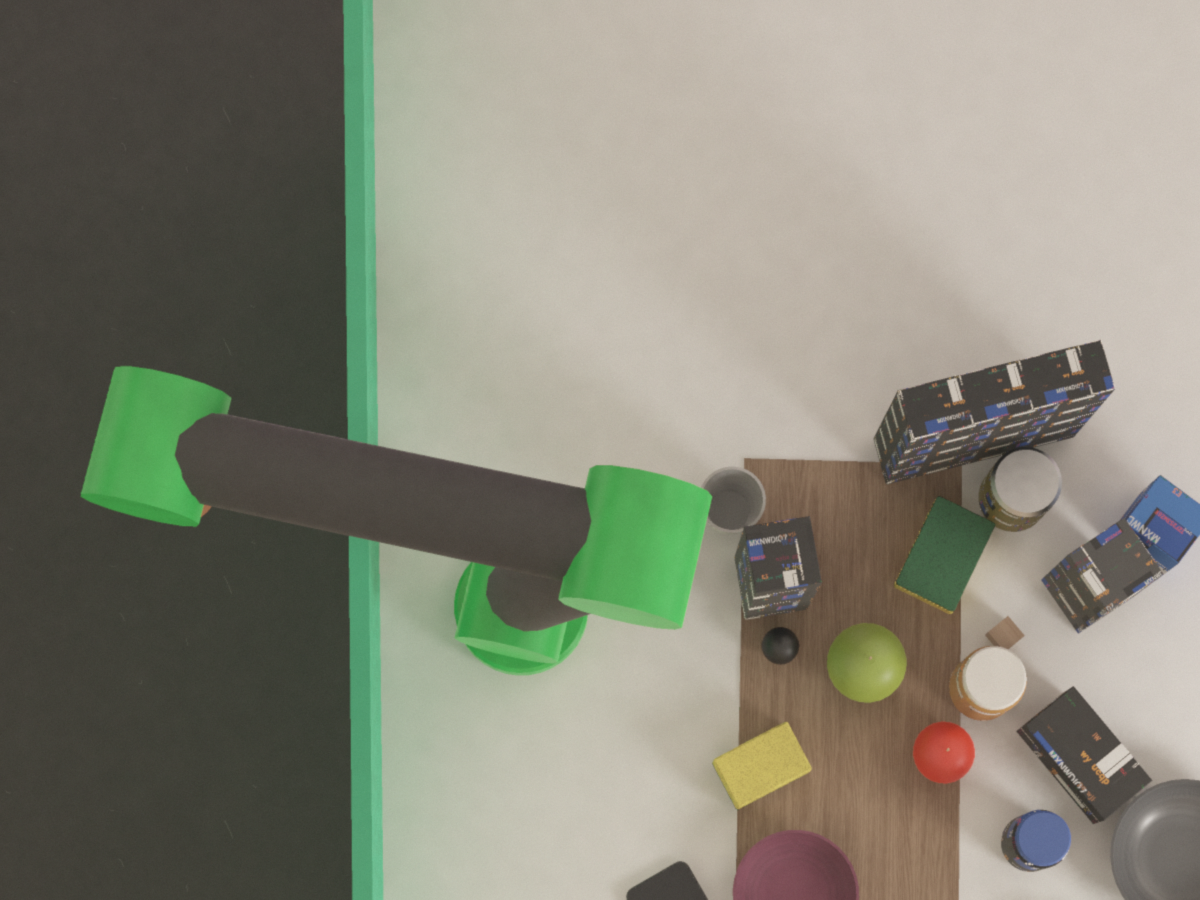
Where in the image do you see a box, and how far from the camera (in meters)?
(1165,522), 3.107 meters

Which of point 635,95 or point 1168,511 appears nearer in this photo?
point 1168,511

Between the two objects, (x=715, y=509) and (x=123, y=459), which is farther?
(x=715, y=509)

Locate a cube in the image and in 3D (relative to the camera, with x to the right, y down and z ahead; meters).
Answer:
[1005, 634], at (0.428, 0.195, 3.176)

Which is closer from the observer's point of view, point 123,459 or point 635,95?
point 123,459

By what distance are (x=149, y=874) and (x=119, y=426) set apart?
157.3 centimetres

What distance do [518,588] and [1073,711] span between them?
62.7cm

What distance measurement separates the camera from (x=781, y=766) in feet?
10.294

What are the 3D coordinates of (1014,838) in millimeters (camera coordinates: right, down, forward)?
(423, 396, 3074)

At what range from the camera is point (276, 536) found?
417.5 centimetres

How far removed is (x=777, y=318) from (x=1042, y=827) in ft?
2.036

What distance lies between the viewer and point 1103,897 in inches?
124.22

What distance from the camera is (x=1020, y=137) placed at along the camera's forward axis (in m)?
3.302

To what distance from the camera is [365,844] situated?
3.003 metres

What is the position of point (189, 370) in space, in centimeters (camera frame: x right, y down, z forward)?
(-57.5, -11.1, 421.7)

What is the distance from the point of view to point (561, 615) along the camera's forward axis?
2835 millimetres

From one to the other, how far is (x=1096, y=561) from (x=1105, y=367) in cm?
19.9

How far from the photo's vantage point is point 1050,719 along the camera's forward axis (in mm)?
3115

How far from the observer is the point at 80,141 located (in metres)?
4.276
